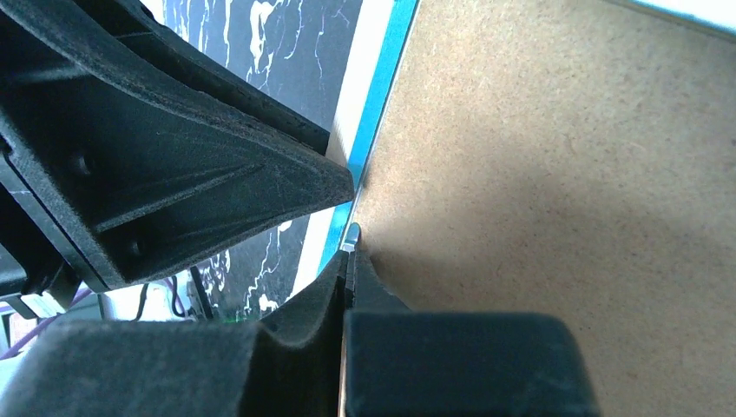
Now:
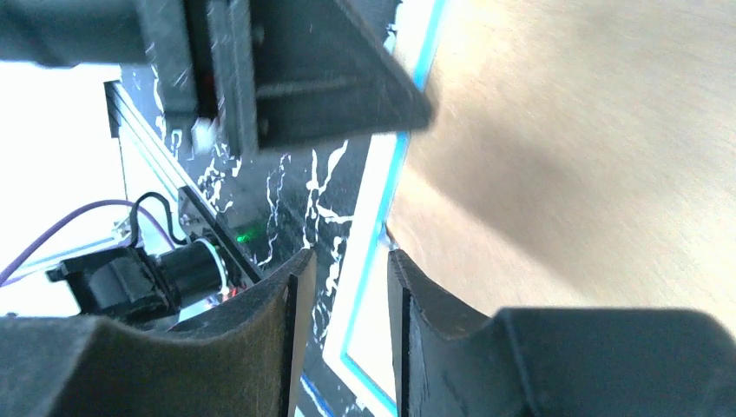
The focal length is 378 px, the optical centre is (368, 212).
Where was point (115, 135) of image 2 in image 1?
hidden
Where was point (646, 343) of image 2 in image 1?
on the gripper
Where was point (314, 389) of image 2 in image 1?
out of view
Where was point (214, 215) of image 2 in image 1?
[208, 303]
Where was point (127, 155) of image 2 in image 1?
hidden
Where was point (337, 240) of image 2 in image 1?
hidden
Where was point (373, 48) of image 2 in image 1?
moved
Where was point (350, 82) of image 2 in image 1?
moved
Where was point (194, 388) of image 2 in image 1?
on the gripper
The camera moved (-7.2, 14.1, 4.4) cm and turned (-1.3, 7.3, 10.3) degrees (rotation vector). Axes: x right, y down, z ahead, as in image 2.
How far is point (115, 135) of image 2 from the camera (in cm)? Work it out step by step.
In image 1: hidden, so can't triangulate
Estimated depth ≈ 56.6 cm
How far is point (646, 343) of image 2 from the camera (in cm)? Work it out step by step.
In image 1: it moves with the camera, so can't triangulate
Estimated depth ≈ 3.2 cm
